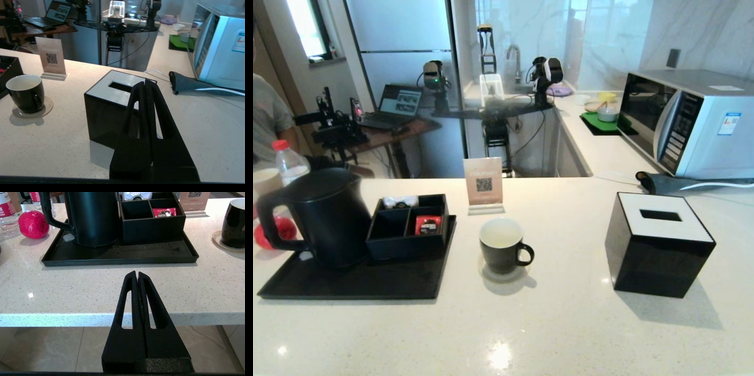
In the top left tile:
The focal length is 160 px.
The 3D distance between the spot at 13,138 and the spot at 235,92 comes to 76 centimetres.
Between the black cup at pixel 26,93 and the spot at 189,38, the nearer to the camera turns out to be the black cup at pixel 26,93.
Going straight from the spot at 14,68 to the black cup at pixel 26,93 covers 22 centimetres.
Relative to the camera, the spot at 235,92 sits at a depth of 62 centimetres.
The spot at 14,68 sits 62 centimetres from the camera.
